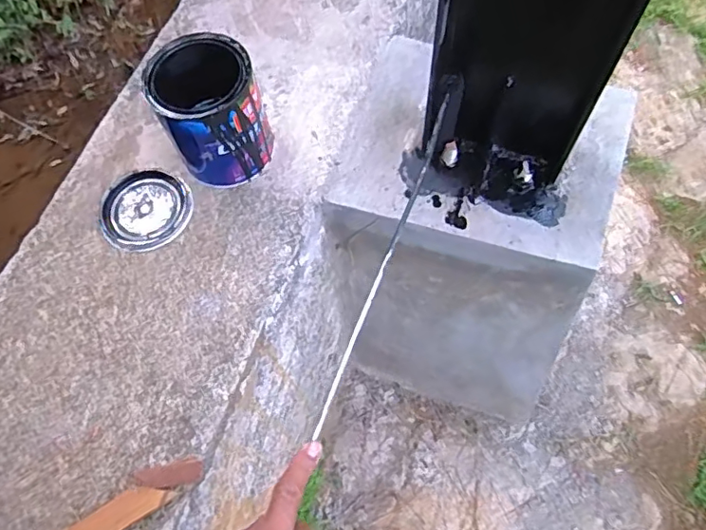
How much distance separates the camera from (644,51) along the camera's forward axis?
1470 millimetres

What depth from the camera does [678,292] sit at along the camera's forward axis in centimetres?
121.5

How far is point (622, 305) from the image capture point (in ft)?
3.95

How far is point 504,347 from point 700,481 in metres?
0.58

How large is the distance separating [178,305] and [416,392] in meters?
0.65

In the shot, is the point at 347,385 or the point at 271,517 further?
the point at 347,385

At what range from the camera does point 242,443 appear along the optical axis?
60.6 cm

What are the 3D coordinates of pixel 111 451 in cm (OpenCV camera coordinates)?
(-22.8, 17.6, 53.3)

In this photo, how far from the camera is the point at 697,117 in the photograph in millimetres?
1390

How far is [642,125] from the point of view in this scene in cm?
135.7

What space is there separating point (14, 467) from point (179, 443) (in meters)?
0.16

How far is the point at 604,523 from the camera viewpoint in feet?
3.42

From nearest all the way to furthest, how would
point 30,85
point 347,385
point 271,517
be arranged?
1. point 271,517
2. point 347,385
3. point 30,85

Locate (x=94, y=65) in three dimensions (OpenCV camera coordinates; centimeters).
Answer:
(-76.4, -59.1, 166.8)

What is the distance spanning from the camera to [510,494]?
42.07 inches

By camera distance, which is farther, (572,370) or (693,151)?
(693,151)

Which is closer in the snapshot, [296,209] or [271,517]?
[271,517]

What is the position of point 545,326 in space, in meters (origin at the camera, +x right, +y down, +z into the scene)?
(0.244, 0.078, 0.718)

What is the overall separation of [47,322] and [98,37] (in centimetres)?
141.7

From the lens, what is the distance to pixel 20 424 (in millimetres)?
547

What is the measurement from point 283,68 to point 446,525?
0.84 m

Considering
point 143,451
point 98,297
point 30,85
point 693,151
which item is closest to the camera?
point 143,451

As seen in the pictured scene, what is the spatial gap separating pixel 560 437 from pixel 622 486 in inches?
5.44
